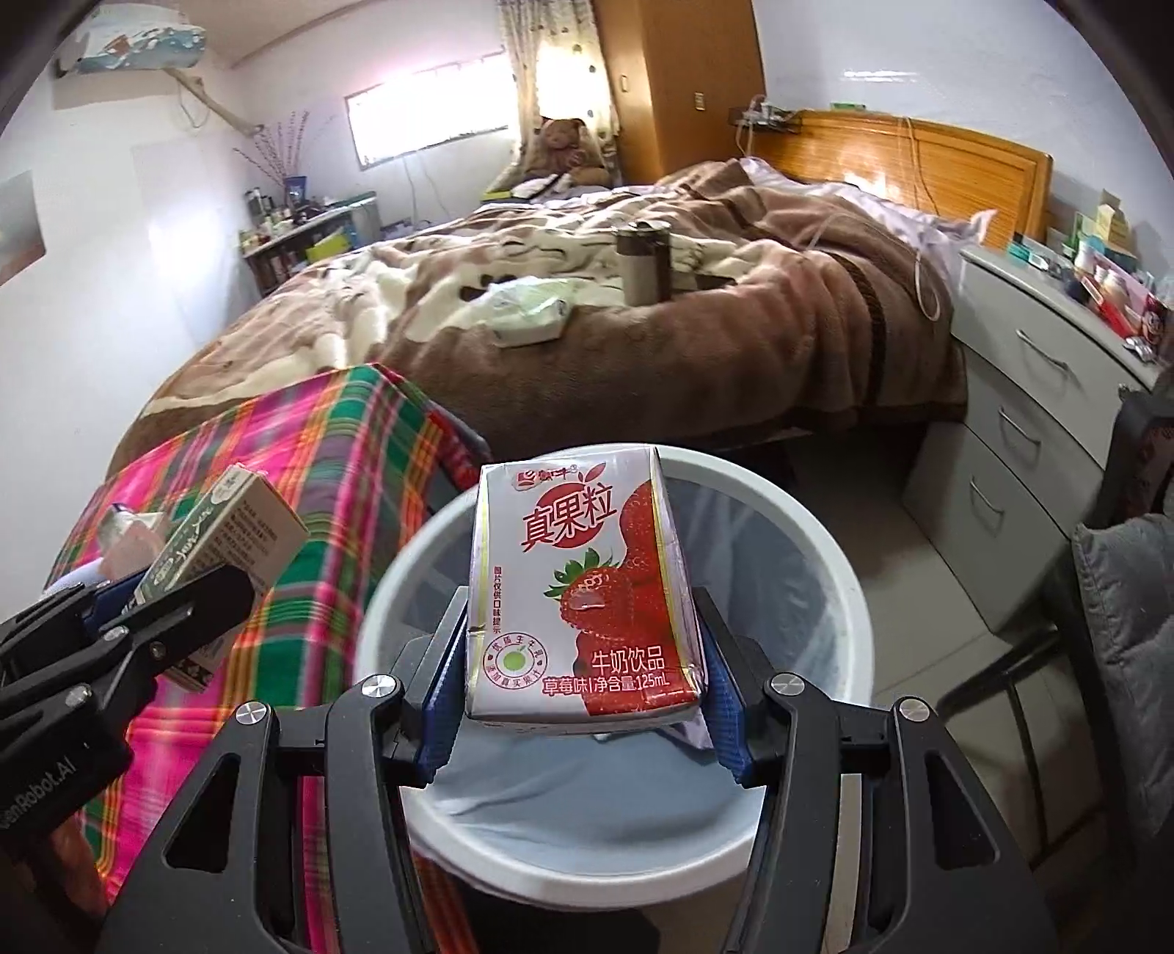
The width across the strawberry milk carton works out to 0.051 meters.
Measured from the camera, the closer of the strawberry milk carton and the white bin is the strawberry milk carton.
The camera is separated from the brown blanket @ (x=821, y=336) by 0.543 meters.
